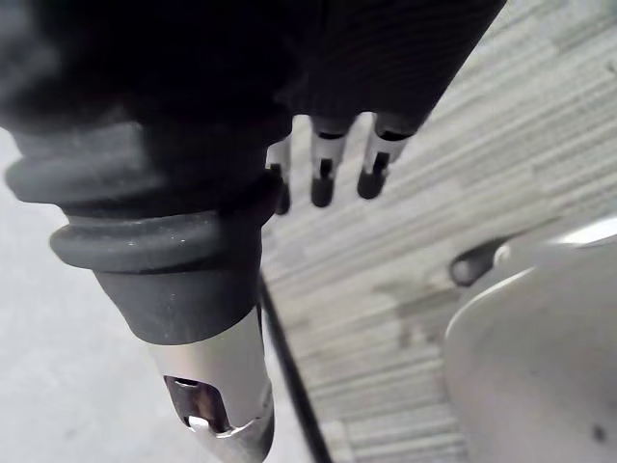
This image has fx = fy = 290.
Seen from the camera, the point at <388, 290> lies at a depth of six hundred eight millimetres.
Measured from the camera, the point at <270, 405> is one hundred five millimetres away.
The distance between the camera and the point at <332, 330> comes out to six hundred sixty-three millimetres.
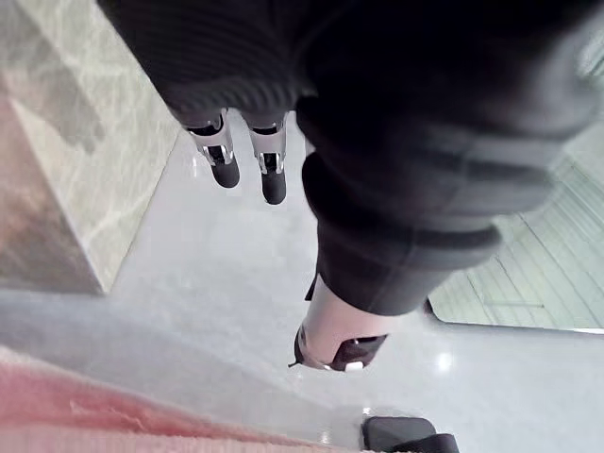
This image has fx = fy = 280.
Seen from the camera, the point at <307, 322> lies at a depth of one hundred eight millimetres.
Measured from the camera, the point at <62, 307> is one hundred ninety-six millimetres away.
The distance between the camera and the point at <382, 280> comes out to seventy-two millimetres.
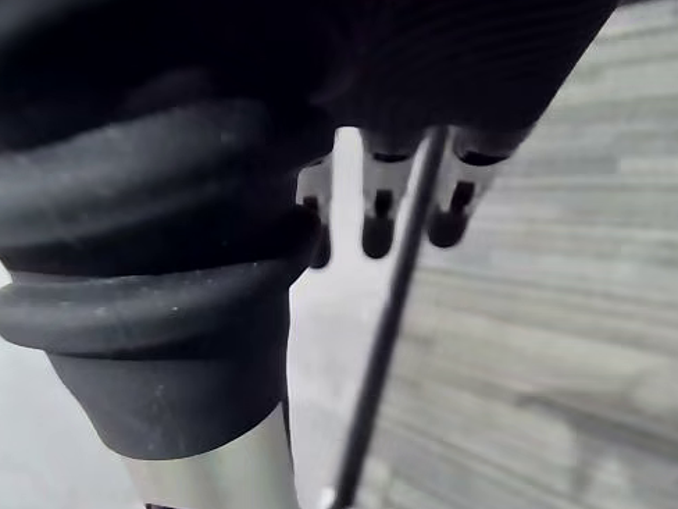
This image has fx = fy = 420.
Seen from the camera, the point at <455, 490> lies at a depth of six hundred four millimetres.
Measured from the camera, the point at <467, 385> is six hundred thirty-nine millimetres away.
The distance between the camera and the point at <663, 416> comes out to four hundred seventy-one millimetres.
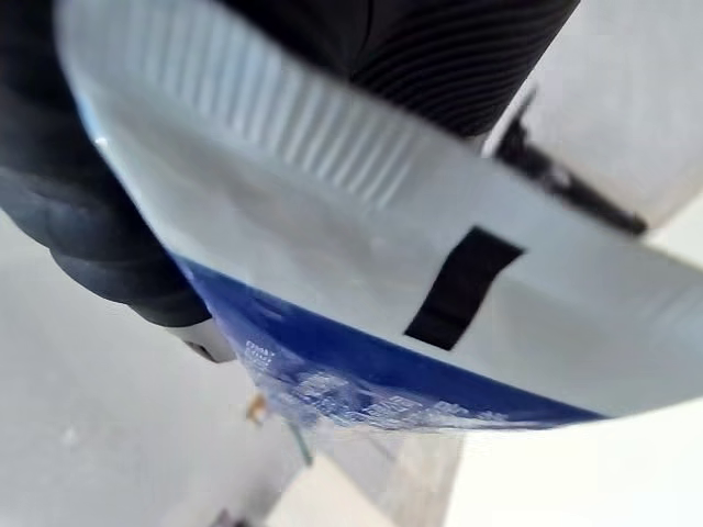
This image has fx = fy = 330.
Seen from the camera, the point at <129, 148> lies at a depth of thirty-three millimetres.
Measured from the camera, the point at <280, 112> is twenty-eight millimetres away.
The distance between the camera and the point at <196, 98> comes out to twenty-nine millimetres.
